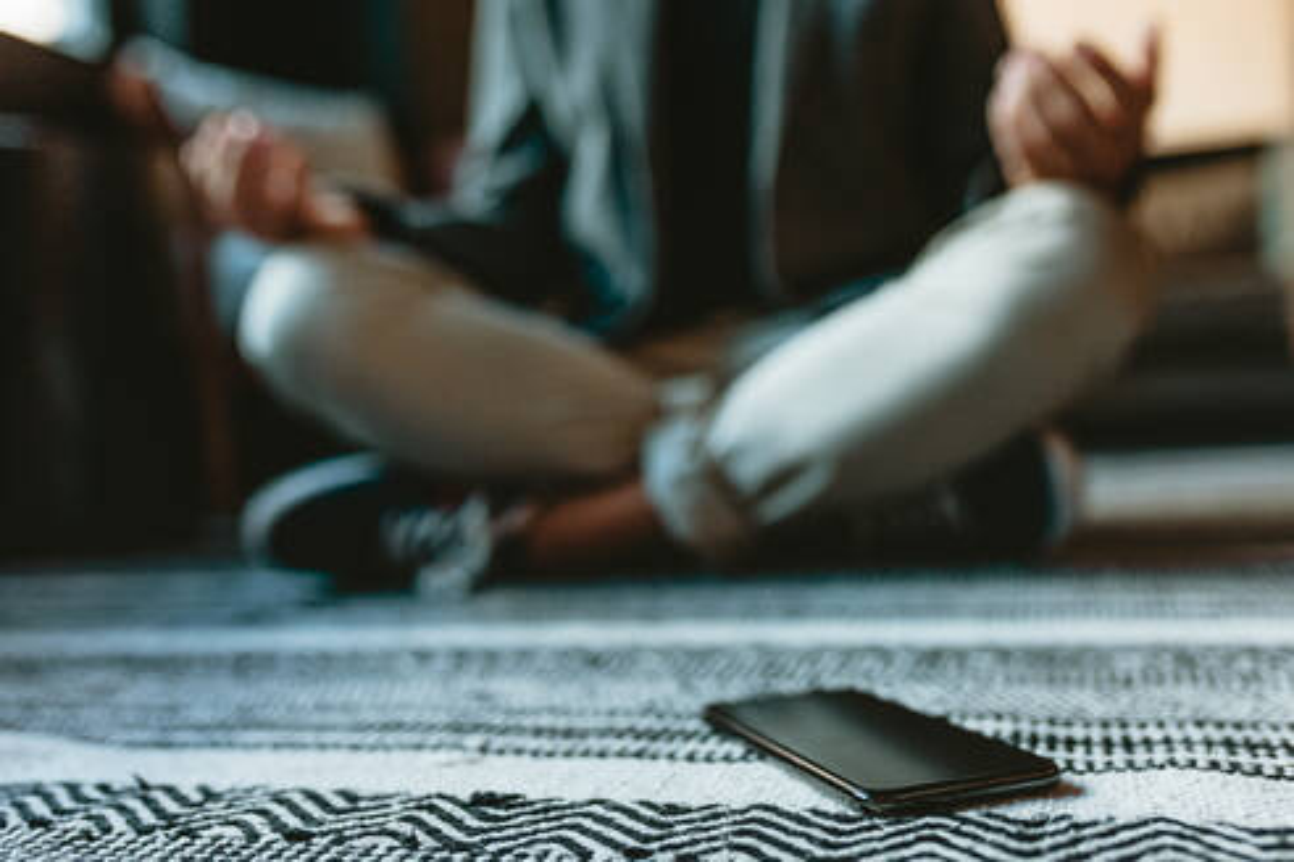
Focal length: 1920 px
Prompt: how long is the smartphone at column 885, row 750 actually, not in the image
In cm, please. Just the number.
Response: 14.8

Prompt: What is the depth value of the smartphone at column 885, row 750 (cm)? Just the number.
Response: 80.8

